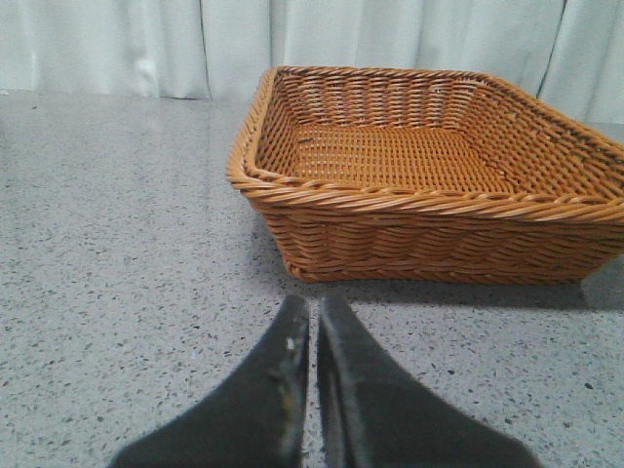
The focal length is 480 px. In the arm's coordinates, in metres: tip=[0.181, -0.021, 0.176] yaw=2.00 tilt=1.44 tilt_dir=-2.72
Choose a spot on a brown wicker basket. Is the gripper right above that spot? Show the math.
Brown wicker basket: pixel (380, 173)
Going straight down, the gripper lands: below the picture
Offset right in the picture ≈ 0.066 m
Offset up in the picture ≈ 0.284 m
Picture right, in the arm's axes = (cos(yaw), sin(yaw)) = (cos(2.00), sin(2.00)) = (-0.416, 0.909)
Picture up, in the arm's axes = (-sin(yaw), cos(yaw)) = (-0.909, -0.416)
Move = offset right * picture right + offset up * picture up = 0.066 * (-0.416, 0.909) + 0.284 * (-0.909, -0.416) = (-0.286, -0.058) m
Target = tip + move = (0.181, -0.021) + (-0.286, -0.058) = (-0.105, -0.079) m
Length of the move = sqrt((-0.286)^2 + (-0.058)^2) = 0.292 m
Lined up (within 0.02 m)? 0.292 >= 0.02, so no
